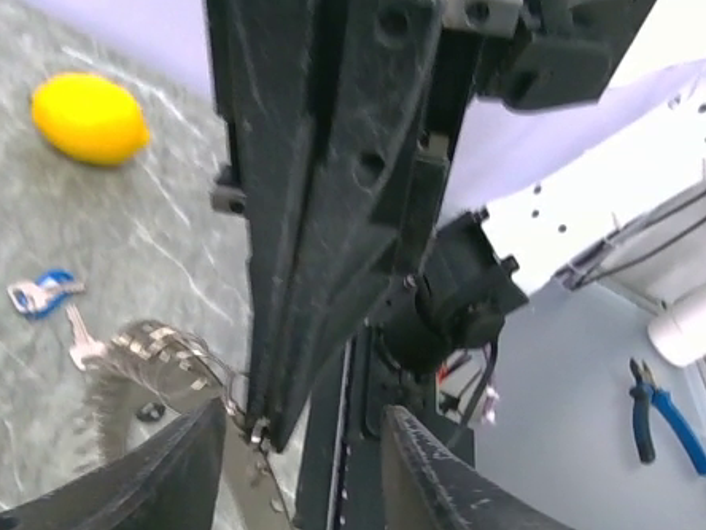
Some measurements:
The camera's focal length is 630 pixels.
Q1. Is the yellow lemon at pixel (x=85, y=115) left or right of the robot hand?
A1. Going by the photo, left.

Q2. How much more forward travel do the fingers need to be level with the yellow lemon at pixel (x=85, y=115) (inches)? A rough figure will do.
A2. I'd say 14 in.

